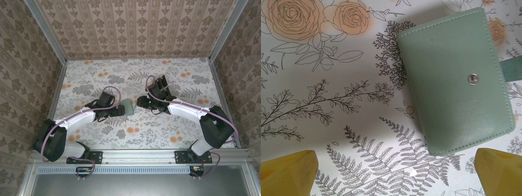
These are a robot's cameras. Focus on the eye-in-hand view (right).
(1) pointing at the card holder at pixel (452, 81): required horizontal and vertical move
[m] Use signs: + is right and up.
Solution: 0.045, 0.029
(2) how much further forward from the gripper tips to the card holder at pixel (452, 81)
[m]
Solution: 0.048
